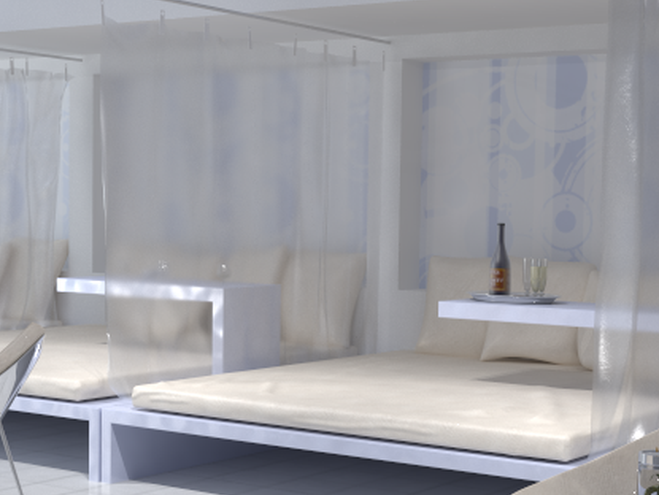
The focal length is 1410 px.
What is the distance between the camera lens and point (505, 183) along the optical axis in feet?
23.3

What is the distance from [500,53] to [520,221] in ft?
2.77

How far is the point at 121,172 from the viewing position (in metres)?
5.73

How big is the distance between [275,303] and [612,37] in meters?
2.67

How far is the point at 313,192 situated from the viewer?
22.3ft

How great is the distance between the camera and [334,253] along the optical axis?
6957mm

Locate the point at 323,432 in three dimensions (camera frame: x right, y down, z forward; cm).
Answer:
(-2, 68, 513)

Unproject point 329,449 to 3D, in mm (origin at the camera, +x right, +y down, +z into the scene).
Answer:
(1, 724, 5014)

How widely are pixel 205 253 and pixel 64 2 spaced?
5.89ft

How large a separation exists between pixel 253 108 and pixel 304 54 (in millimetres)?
452

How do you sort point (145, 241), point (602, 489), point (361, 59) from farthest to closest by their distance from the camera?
1. point (361, 59)
2. point (145, 241)
3. point (602, 489)

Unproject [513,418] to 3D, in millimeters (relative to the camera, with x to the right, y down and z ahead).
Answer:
(641, 593, 4848)

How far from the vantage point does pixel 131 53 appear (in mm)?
5749

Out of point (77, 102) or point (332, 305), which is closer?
point (332, 305)

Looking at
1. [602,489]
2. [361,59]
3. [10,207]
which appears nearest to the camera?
[602,489]

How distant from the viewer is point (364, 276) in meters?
7.16

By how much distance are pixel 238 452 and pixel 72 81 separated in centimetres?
322

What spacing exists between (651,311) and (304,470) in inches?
76.0

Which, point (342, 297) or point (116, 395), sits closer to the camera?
point (116, 395)

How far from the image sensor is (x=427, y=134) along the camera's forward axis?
7.36 m

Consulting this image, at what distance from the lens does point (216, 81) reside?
6.19 metres

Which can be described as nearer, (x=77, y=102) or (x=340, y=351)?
(x=340, y=351)

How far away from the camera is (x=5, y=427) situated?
23.1 ft
